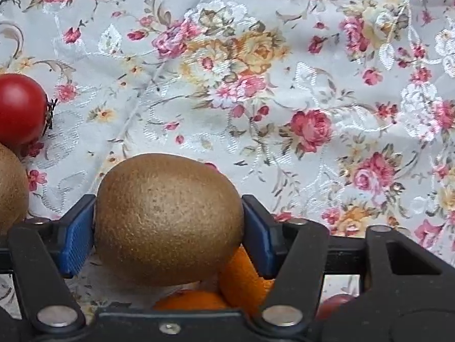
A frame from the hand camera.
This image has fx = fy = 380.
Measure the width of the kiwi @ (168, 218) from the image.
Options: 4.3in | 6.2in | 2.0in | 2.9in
2.0in

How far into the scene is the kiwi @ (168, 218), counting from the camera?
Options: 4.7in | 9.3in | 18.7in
4.7in

